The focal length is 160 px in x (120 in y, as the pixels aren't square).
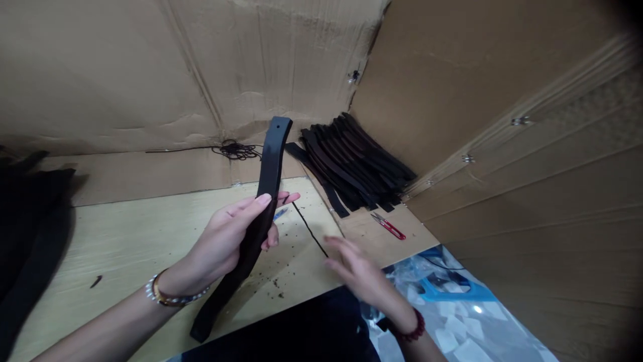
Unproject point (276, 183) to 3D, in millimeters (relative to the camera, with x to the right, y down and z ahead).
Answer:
(-52, 2, 189)

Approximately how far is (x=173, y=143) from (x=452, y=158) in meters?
0.720

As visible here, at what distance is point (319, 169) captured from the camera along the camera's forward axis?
46.7 centimetres

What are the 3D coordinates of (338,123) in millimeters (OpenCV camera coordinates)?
(65, -278, 563)

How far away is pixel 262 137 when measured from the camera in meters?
0.550

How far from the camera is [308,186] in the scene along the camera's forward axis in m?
0.465

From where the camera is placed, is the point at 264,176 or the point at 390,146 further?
the point at 390,146

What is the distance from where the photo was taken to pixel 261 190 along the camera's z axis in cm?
19.1

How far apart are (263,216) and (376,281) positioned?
215mm

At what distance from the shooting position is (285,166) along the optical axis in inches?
20.28

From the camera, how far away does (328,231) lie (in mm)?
374

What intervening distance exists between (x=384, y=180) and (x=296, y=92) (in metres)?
0.418

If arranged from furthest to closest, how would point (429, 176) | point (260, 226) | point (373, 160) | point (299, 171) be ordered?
1. point (299, 171)
2. point (373, 160)
3. point (429, 176)
4. point (260, 226)

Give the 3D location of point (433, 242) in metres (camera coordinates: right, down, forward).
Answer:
(0.283, 0.200, 0.392)

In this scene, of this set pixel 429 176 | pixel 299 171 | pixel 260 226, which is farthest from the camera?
pixel 299 171

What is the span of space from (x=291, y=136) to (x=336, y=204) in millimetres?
392

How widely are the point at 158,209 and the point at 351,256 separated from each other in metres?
0.415

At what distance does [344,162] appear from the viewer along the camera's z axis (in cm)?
43.5

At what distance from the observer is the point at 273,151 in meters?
0.190

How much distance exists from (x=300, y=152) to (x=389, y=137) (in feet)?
0.961

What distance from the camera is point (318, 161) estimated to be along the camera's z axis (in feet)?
1.525

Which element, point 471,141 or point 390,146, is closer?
point 471,141

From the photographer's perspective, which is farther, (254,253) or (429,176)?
(429,176)
